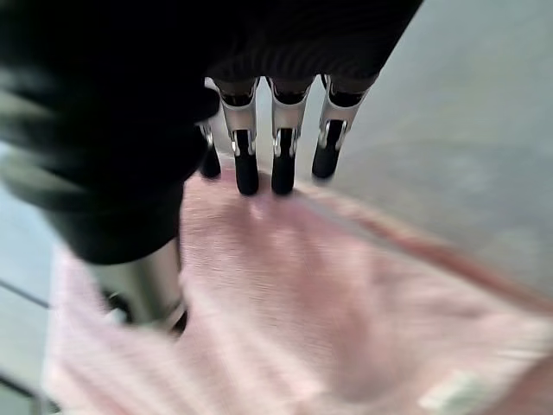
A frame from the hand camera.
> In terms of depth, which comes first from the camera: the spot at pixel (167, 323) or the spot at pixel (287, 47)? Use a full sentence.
Between the spot at pixel (167, 323) and the spot at pixel (287, 47), the one closer to the camera is the spot at pixel (287, 47).
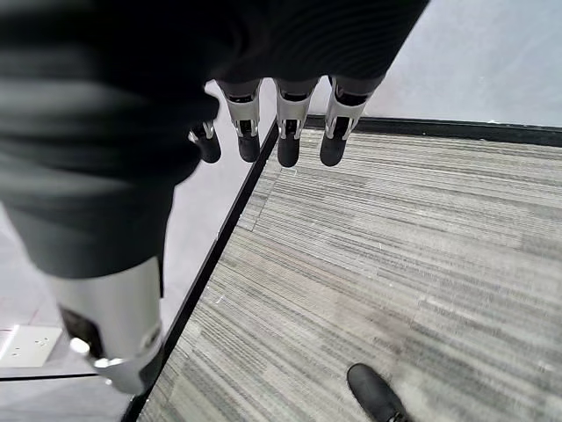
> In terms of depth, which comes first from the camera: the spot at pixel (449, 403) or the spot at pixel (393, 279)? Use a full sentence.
Between the spot at pixel (449, 403) and the spot at pixel (393, 279), the one closer to the camera is the spot at pixel (449, 403).
